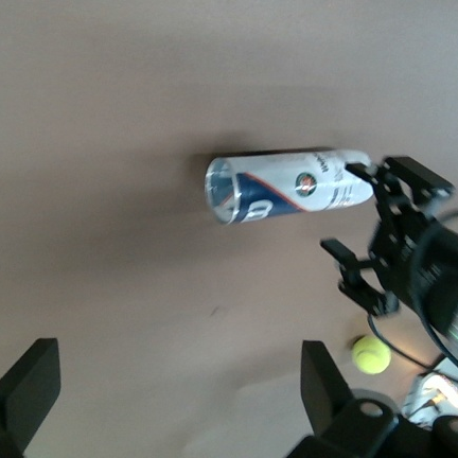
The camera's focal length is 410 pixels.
How much should the claw move across and up or down to aim at the can @ (248, 188)? right 5.5 cm, up 5.9 cm
Estimate how much forward motion is left before the fingertips draw even with the can @ (248, 188). 27.8 cm
